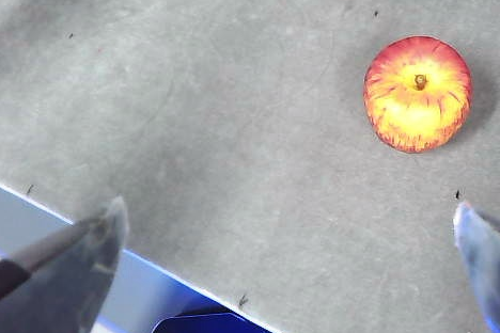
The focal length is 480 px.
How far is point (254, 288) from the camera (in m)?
0.336
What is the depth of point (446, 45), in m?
0.308
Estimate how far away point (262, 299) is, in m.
0.331
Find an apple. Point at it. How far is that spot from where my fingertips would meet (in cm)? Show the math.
Where the fingertips would meet: at (294, 215), depth ≈ 13.4 cm
Apple: at (417, 92), depth ≈ 29.8 cm
Ahead = object depth − fingertip depth = 29.8 − 13.4 = 16.4 cm
Right of the fingertips ≈ 7.6 cm
Down from the fingertips ≈ -4.5 cm
Straight-line distance = √(ahead² + right² + down²) = √(16.4² + 7.6² + (-4.5)²) = 18.6 cm
